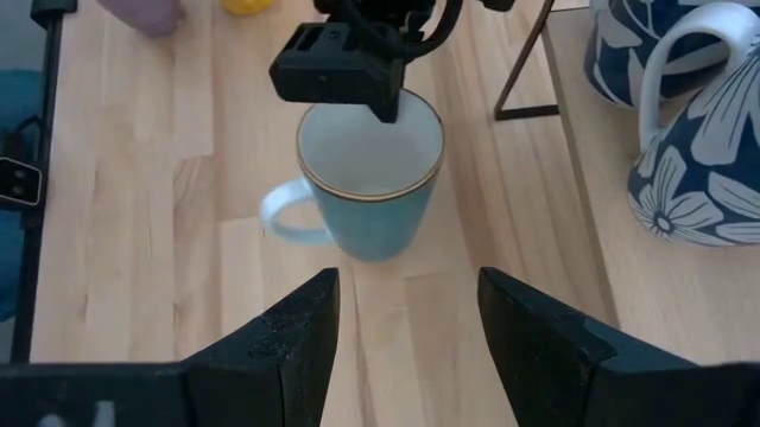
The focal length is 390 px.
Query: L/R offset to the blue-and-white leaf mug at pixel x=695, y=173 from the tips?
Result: Right by 0.129 metres
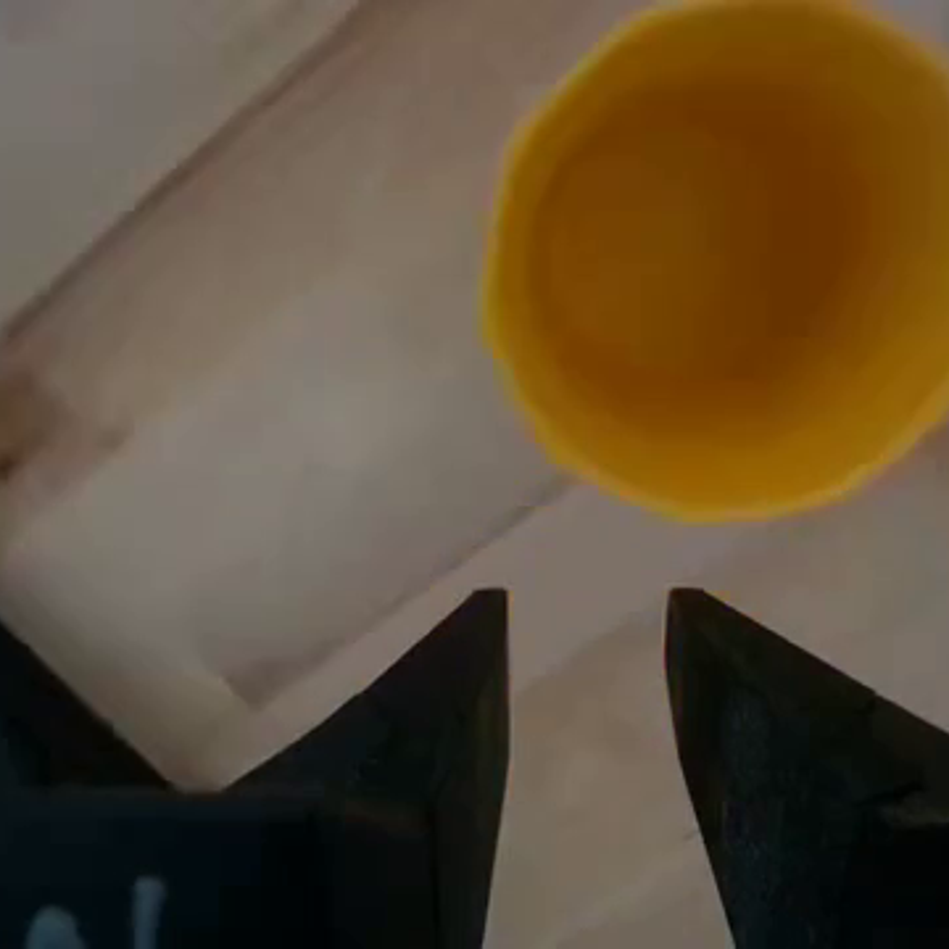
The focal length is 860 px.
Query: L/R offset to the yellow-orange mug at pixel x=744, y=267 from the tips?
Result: Right by 0.051 metres
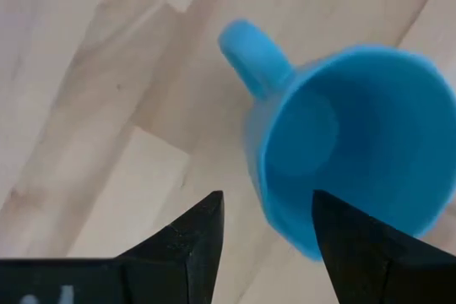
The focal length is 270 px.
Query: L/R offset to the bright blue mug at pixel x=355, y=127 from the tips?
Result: Right by 0.061 metres
